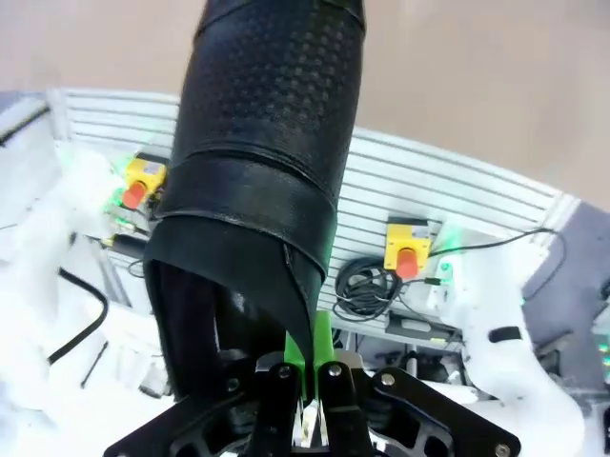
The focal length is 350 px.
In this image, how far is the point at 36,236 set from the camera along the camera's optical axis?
18.34 inches

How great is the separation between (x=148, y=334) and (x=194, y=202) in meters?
0.992

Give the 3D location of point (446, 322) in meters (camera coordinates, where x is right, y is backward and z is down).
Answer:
(0.276, -0.626, 0.170)

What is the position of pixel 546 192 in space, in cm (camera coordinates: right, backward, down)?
(41.6, -49.3, -7.3)

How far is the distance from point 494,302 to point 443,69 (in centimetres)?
37.6

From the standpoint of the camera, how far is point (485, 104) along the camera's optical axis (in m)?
0.307

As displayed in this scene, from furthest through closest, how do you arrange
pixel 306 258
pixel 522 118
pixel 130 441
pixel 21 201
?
pixel 21 201
pixel 522 118
pixel 306 258
pixel 130 441

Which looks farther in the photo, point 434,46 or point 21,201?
point 21,201

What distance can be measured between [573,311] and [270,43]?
245.0cm

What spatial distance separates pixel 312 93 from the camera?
109mm

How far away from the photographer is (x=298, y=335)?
0.355 feet

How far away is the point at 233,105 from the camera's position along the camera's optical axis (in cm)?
10.6

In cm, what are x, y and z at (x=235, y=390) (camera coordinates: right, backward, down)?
(-2.1, -9.7, 4.8)

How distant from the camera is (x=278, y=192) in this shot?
0.101 m

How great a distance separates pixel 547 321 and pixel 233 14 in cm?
244.5

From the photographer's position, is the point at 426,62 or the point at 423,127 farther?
the point at 423,127

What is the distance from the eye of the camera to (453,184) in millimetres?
529

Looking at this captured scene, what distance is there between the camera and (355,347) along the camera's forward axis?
2.878 feet

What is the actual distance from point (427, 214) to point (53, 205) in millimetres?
678

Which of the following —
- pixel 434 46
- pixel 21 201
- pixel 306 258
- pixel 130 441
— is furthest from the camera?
pixel 21 201

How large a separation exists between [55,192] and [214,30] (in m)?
0.601

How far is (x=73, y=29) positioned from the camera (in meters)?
0.313

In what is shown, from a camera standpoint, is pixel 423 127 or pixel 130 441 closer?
pixel 130 441
